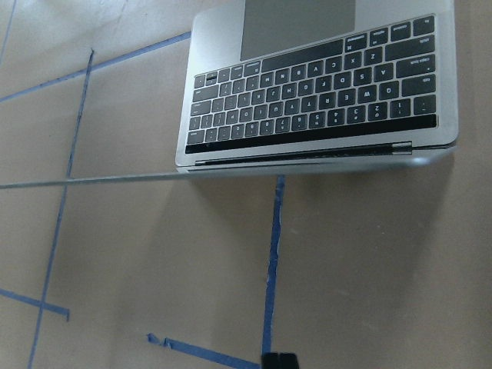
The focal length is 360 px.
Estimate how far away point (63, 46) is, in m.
0.70
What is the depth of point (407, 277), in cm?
28.4
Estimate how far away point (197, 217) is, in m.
0.42
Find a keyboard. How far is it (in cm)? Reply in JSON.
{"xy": [366, 82], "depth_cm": 32.9}
